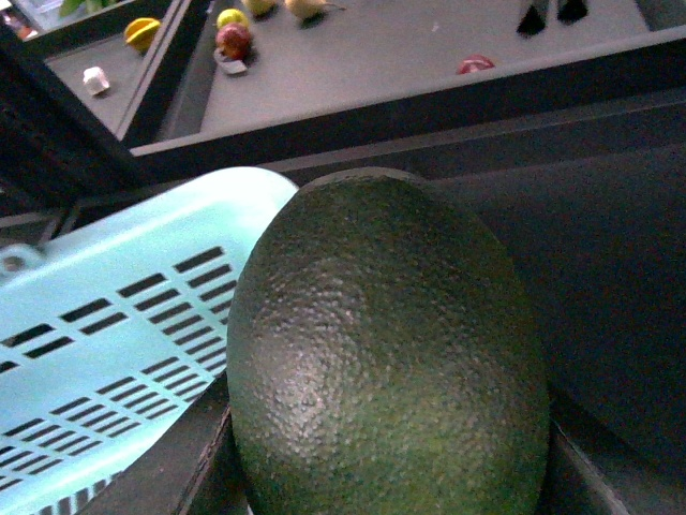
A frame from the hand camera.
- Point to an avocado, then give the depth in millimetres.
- column 386, row 355, 58 mm
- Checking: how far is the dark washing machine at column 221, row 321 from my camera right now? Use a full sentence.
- I can't find the dark washing machine in this picture.
